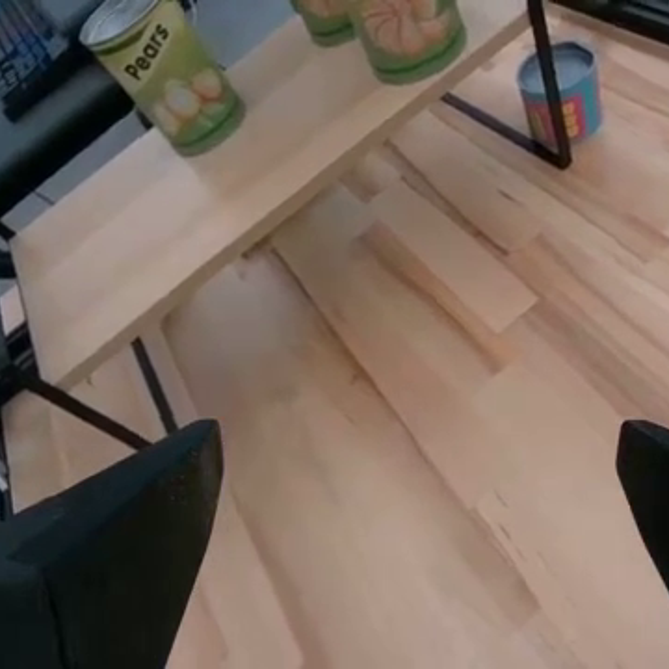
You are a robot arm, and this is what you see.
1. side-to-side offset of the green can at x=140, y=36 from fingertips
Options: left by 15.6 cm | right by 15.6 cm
left by 15.6 cm
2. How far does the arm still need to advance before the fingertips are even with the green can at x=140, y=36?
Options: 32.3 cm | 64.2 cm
32.3 cm
